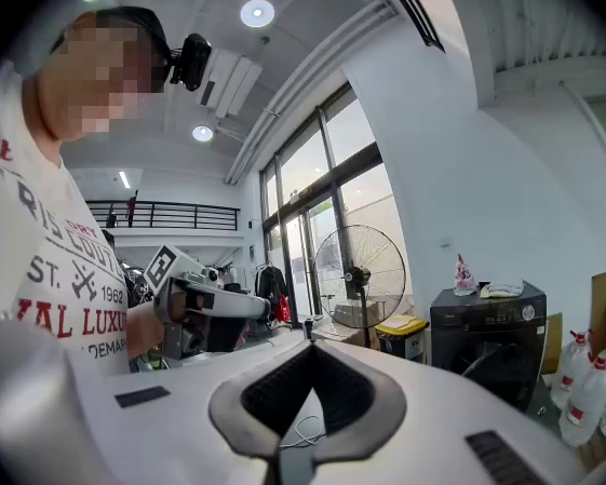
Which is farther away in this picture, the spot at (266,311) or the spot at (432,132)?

the spot at (432,132)

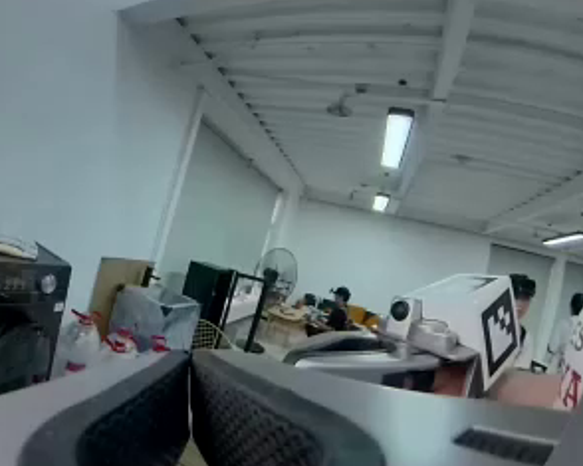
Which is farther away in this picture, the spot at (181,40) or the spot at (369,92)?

the spot at (369,92)

